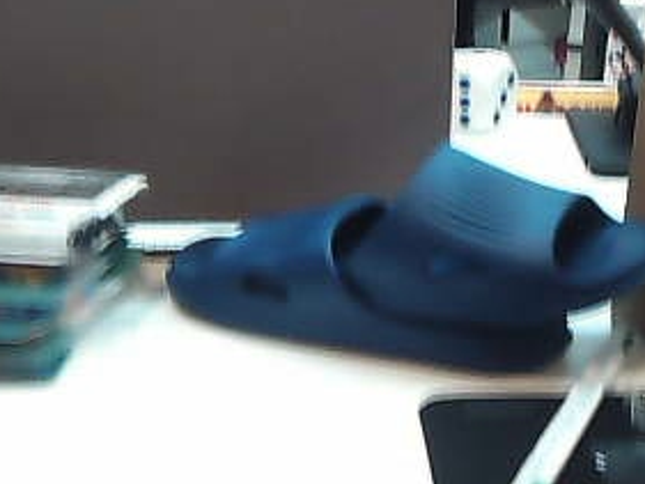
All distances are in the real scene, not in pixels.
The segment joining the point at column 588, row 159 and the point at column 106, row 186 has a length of 53.6 cm.
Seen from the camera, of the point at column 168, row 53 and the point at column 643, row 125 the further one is the point at column 168, row 53.
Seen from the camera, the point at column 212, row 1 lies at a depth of 74.3 cm.
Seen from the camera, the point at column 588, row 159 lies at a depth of 103.1 cm.
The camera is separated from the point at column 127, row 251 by 71.4 cm.
